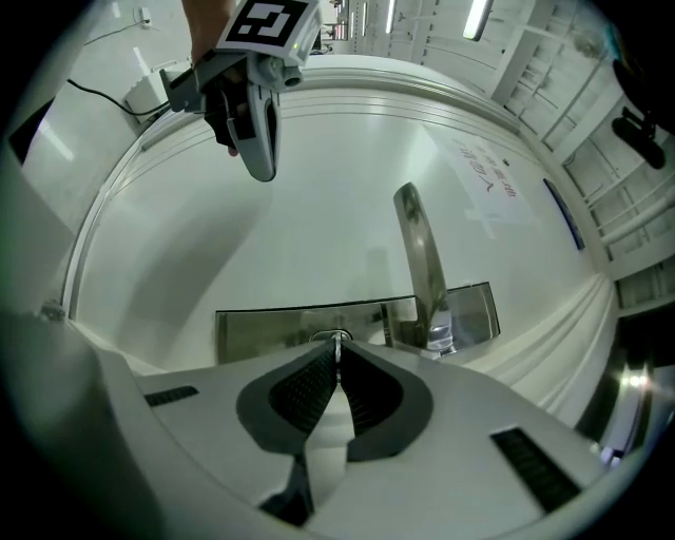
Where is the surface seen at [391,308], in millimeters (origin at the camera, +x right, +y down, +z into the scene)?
(52, 43, 152)

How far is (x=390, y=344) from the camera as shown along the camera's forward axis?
14.0 cm

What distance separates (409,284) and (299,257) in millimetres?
129

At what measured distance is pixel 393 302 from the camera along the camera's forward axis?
0.509 ft

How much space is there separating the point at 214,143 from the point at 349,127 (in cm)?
32.7

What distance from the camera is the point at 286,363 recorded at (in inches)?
2.67

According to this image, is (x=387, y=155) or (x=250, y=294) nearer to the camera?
(x=250, y=294)

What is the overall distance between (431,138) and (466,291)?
34.6 cm

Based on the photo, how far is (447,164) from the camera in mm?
245

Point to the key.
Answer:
(339, 339)

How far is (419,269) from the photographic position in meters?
0.108

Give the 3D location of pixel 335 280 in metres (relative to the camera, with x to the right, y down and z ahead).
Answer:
(-0.004, 0.015, 0.171)

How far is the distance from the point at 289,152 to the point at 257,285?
23.8 cm

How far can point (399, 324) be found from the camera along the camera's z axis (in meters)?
0.145

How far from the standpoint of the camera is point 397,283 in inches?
6.70

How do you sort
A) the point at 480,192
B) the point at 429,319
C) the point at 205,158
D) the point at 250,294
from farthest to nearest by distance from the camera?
the point at 205,158
the point at 480,192
the point at 250,294
the point at 429,319

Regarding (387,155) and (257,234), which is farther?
(387,155)

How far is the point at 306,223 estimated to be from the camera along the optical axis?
0.194 metres
